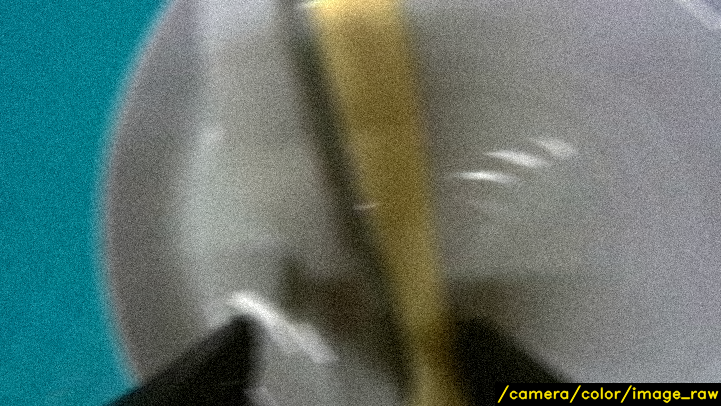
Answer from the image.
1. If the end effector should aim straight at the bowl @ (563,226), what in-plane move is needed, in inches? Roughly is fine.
right 2; up 1
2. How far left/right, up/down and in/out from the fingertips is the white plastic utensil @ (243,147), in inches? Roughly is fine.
left 1; up 2; forward 1
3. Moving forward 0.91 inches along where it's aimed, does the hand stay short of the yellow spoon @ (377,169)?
no
